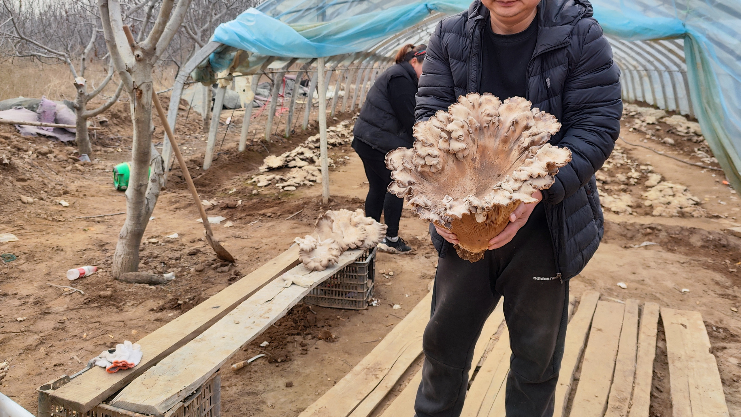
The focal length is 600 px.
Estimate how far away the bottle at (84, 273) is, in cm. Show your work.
Endpoints: (66, 276), (98, 268)
Physical span: about 20.7 cm
Span in pixels = sqrt((98 - 66)^2 + (276 - 268)^2) = 33 px
Depth = focal length * physical span / span in pixels = 600 * 20.7 / 33 = 376.4 cm
